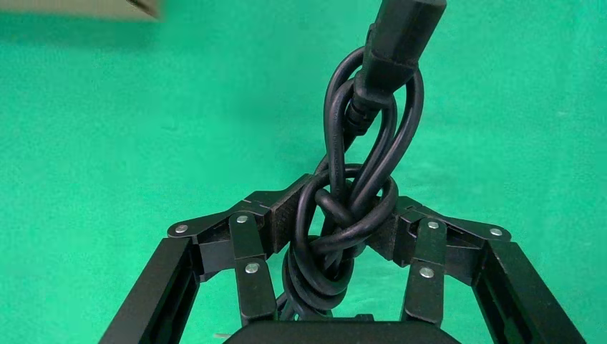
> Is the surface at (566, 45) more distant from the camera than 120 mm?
Yes
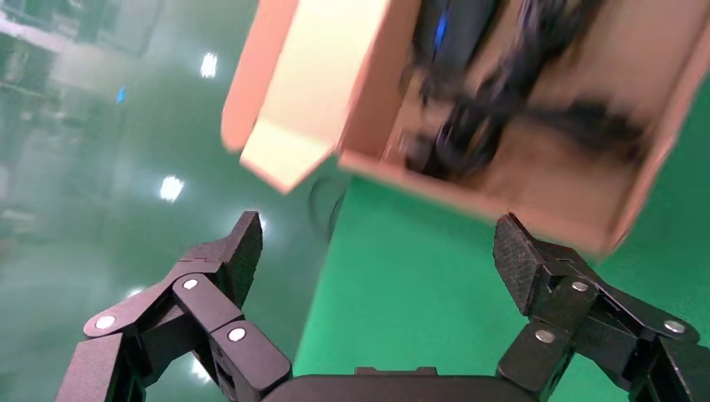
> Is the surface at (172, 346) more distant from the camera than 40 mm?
Yes
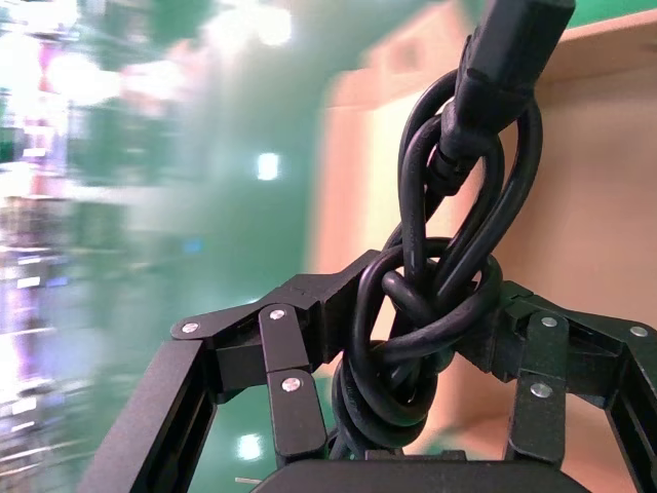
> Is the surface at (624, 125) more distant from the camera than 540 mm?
No
